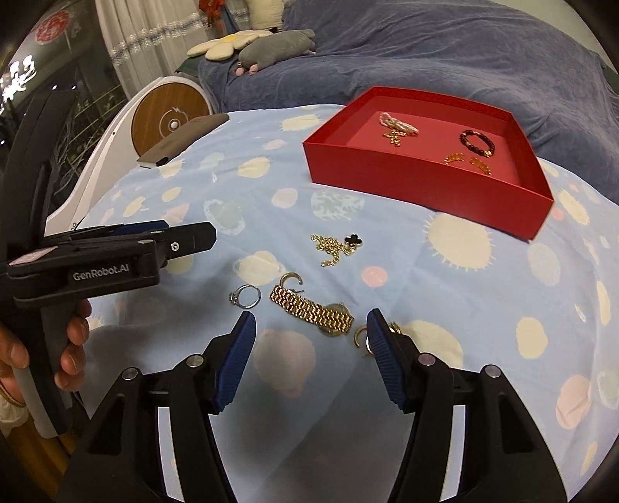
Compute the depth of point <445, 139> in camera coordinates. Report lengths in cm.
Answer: 26.9
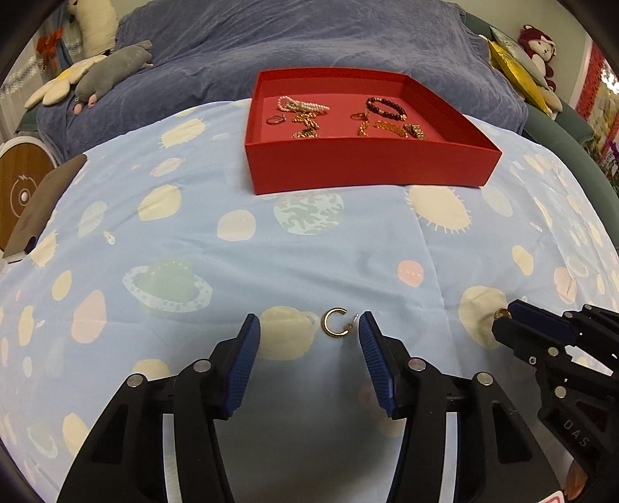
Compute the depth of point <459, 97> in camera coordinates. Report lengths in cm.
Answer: 62.4
